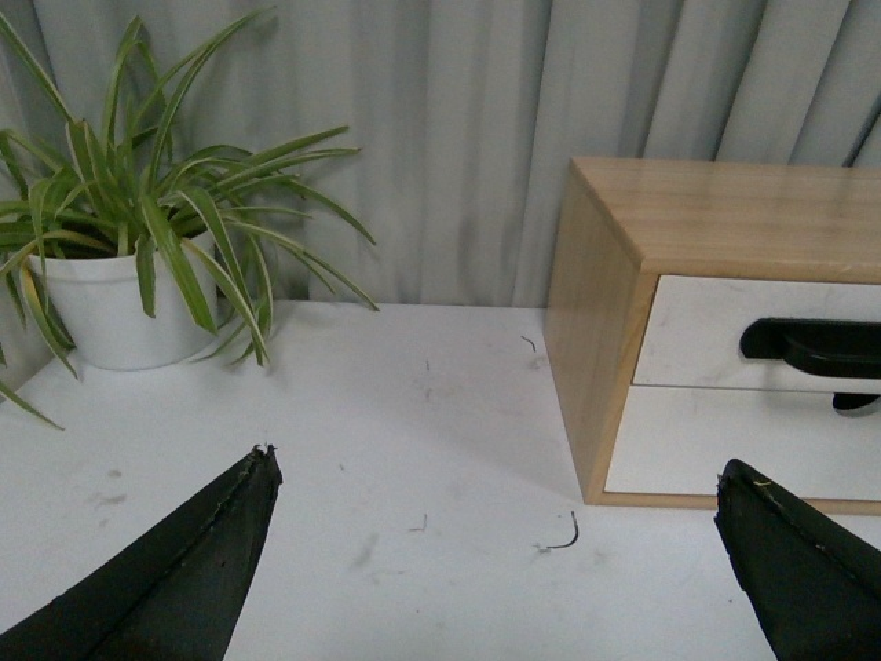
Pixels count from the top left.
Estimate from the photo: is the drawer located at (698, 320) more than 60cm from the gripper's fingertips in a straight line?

no

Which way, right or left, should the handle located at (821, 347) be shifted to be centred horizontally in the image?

left

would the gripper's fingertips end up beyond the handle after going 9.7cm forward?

no

